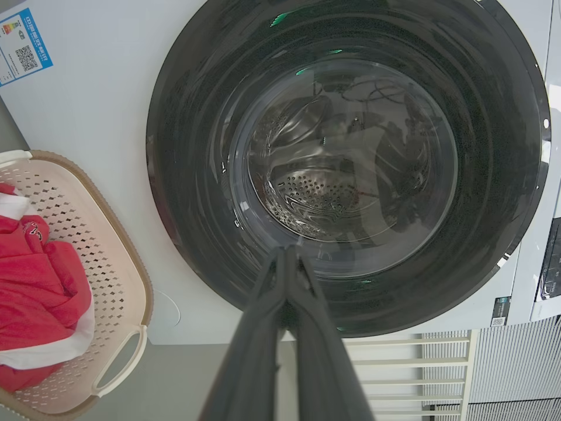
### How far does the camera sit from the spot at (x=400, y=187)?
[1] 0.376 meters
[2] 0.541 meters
[1]

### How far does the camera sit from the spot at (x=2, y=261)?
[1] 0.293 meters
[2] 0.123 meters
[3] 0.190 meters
[1]

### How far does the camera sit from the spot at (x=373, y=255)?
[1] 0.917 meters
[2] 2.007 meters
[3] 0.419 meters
[3]

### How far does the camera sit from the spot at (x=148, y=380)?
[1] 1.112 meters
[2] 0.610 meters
[2]

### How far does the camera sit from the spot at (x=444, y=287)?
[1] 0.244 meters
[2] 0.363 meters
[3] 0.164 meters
[2]

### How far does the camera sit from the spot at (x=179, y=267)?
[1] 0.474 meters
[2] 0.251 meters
[1]

